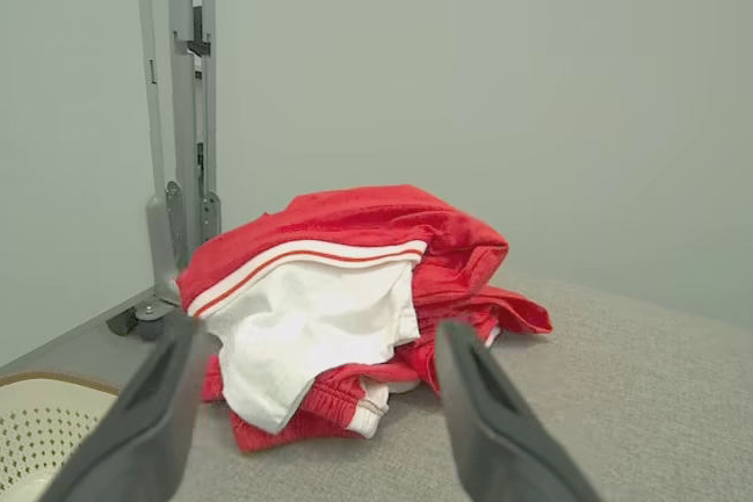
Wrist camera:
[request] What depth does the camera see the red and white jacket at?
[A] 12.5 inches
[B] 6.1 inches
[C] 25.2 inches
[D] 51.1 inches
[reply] A
